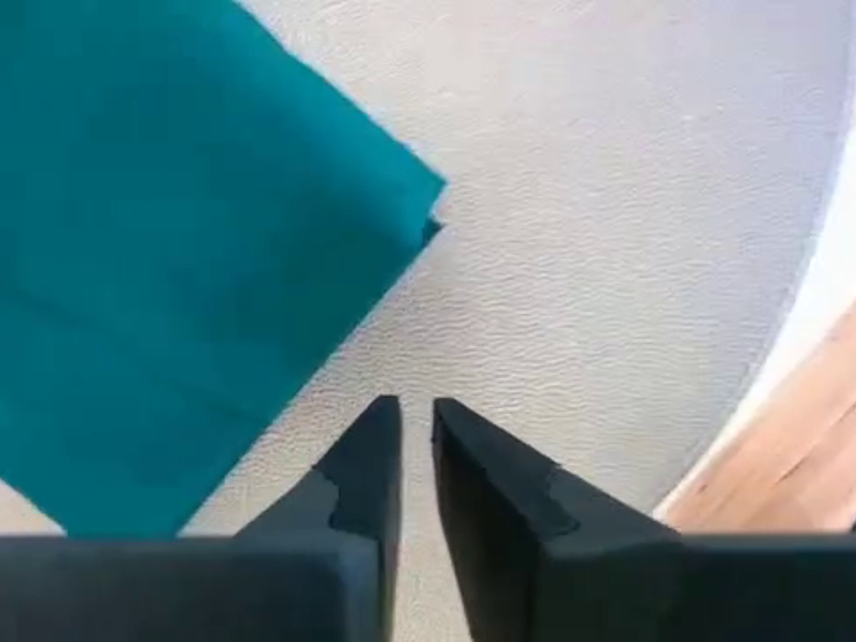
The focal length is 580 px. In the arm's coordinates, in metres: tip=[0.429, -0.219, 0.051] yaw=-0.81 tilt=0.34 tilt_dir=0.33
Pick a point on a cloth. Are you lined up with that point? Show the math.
Cloth: pixel (115, 214)
Going straight down, the gripper lands at: (388, 392)
Offset right in the picture ≈ -0.064 m
Offset up in the picture ≈ 0.043 m
Picture right, in the arm's axes = (cos(yaw), sin(yaw)) = (cos(-0.81), sin(-0.81)) = (0.689, -0.724)
Picture up, in the arm's axes = (-sin(yaw), cos(yaw)) = (0.724, 0.689)
Move = offset right · picture right + offset up · picture up = -0.064 · (0.689, -0.724) + 0.043 · (0.724, 0.689) = (-0.013, 0.076) m
Goal = tip + move = (0.429, -0.219) + (-0.013, 0.076) = (0.416, -0.143) m
Length of the move = √((-0.013)² + 0.076²) = 0.077 m
Lined up (within 0.02 m)? 0.077 ≥ 0.02, so no
